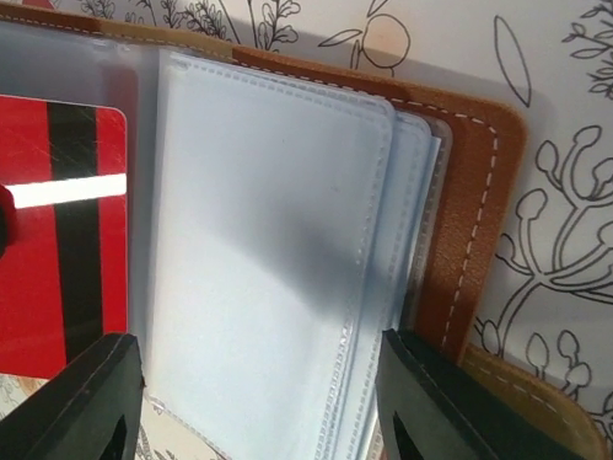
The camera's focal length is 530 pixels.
Input: Suppose the wallet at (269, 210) got nudged directly toward the red card at (33, 151). Would it move to the left or right in the image?
Options: left | right
Output: left
Input: To get the red card at (33, 151) out of the picture by the shortest sideways route, do I slide it right or left?
Options: right | left
Output: left
